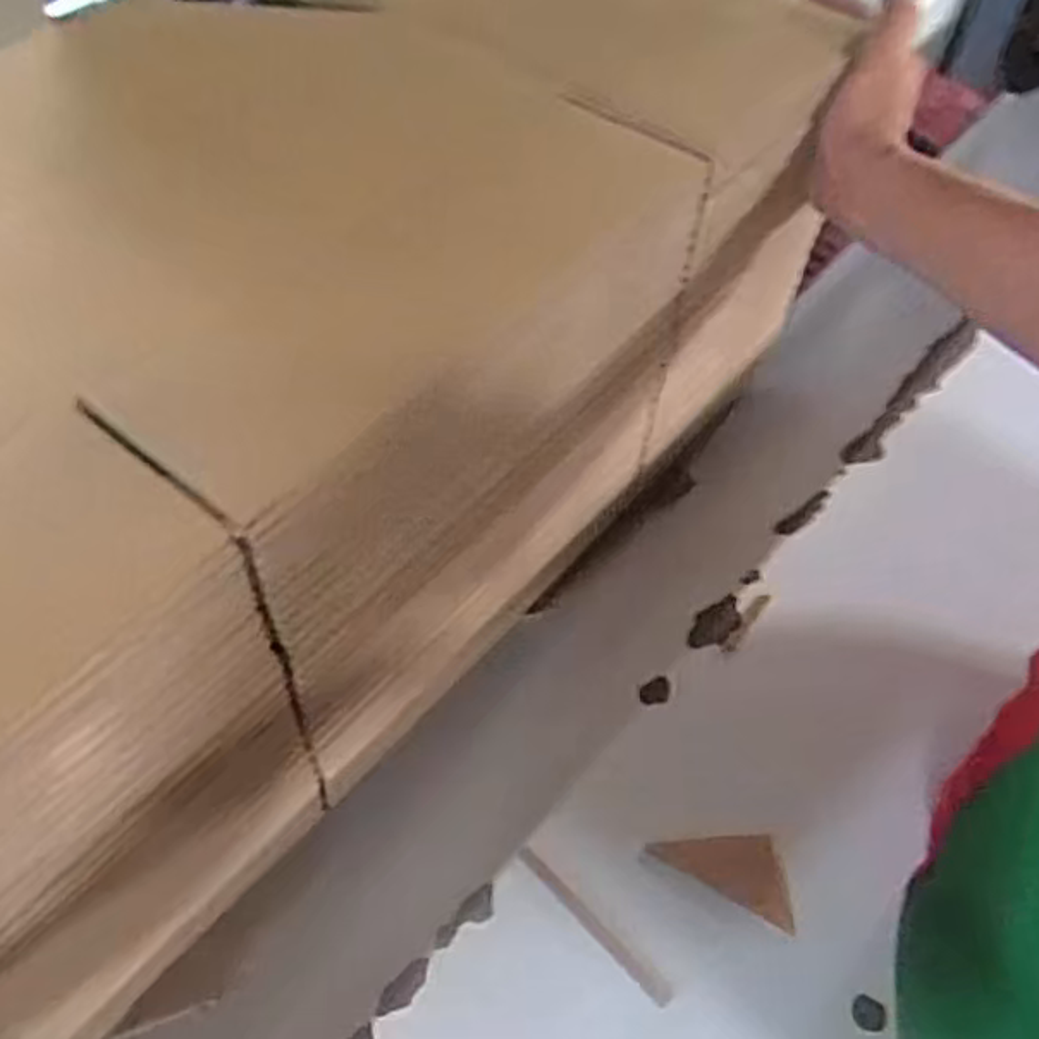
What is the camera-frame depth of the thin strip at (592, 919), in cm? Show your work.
Edges: (522, 847), (669, 1003)
Actual span parallel to the image plane ≈ 10.2 cm
Span in pixels = sqrt((669 - 522)^2 + (1003 - 847)^2) = 214 px
Focal length ≈ 990 px
Depth = focal length * actual span / span in pixels = 990 * 10.2 / 214 = 47.2 cm
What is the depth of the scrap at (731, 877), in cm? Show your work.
Edges: (646, 845), (794, 929)
Actual span parallel to the image plane ≈ 8.5 cm
Span in pixels = sqrt((794 - 646)^2 + (929 - 845)^2) = 170 px
Depth = focal length * actual span / span in pixels = 990 * 8.5 / 170 = 49.5 cm
